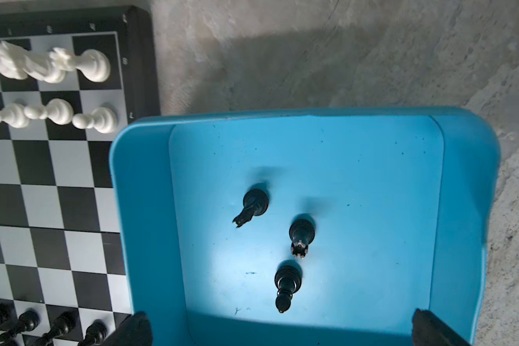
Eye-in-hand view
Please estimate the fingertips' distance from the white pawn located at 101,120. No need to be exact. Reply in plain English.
Distance from the fingertips to the white pawn located at 101,120: 16 centimetres.
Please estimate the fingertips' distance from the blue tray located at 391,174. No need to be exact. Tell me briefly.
Distance from the fingertips to the blue tray: 12 centimetres.
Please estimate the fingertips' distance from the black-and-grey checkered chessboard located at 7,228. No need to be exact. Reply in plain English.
Distance from the fingertips to the black-and-grey checkered chessboard: 25 centimetres.
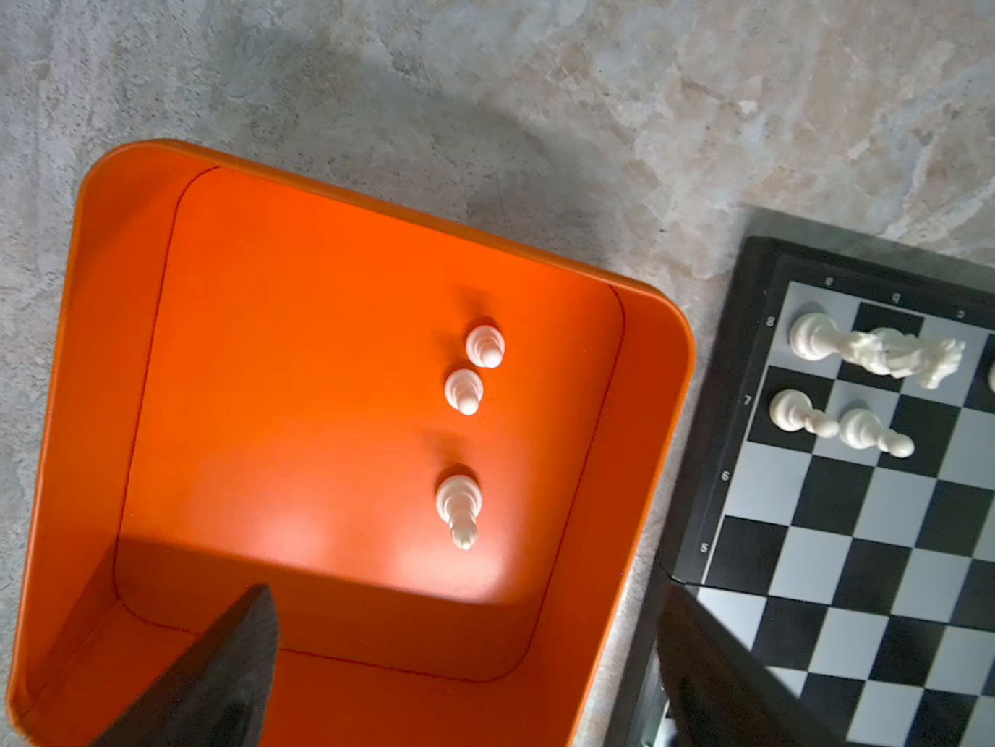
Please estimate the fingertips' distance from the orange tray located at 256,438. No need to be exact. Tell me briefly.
Distance from the fingertips to the orange tray: 14 centimetres.
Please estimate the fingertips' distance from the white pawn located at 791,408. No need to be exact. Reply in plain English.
Distance from the fingertips to the white pawn located at 791,408: 17 centimetres.
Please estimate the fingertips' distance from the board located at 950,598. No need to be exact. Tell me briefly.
Distance from the fingertips to the board: 27 centimetres.
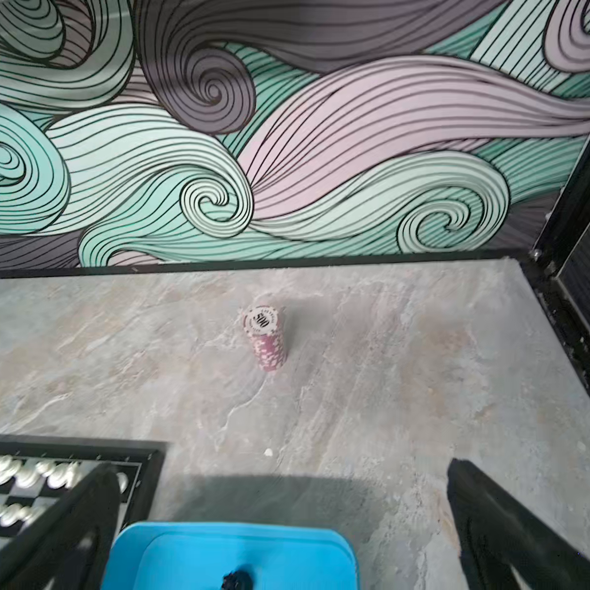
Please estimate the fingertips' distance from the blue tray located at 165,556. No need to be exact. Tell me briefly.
Distance from the fingertips to the blue tray: 27 centimetres.
